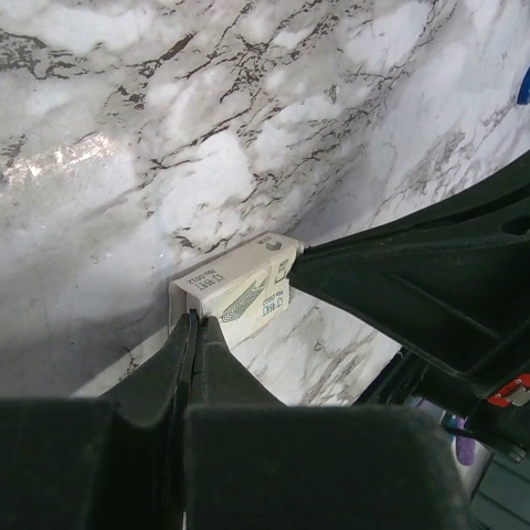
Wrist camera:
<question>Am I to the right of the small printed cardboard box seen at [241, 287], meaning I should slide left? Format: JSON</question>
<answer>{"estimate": false}</answer>
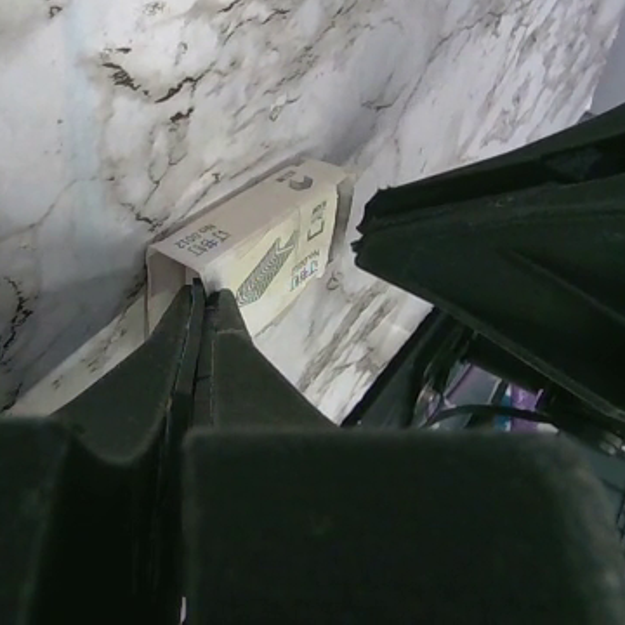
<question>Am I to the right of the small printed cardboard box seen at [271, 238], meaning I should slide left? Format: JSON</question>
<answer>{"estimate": false}</answer>
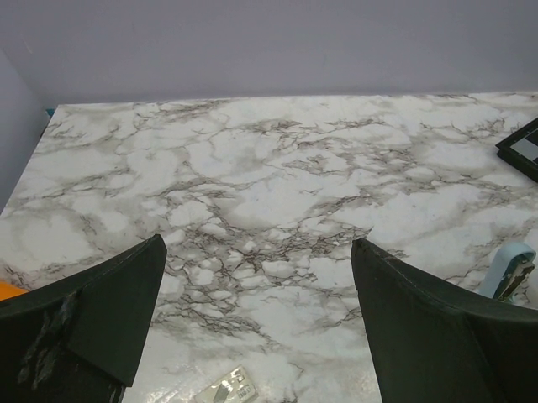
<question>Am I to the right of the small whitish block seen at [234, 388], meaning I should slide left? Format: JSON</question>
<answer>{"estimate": true}</answer>
